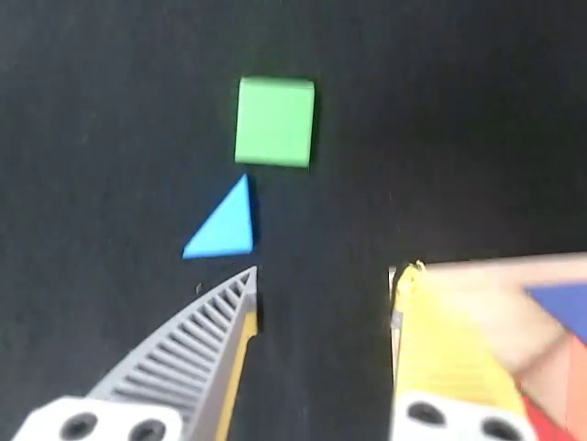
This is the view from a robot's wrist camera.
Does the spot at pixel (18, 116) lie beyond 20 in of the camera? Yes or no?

No.

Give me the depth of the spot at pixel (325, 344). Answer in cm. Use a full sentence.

The estimated depth of the spot at pixel (325, 344) from the camera is 20.6 cm.

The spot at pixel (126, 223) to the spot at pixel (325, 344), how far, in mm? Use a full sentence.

The spot at pixel (325, 344) lies at a distance from the spot at pixel (126, 223) of about 113 mm.

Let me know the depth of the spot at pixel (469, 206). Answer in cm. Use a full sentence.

The distance between the lens and the spot at pixel (469, 206) is 19.8 cm.

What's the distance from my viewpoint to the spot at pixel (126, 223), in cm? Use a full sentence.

The spot at pixel (126, 223) sits 20.1 cm from the camera.

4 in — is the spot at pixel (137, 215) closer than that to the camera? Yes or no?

No.

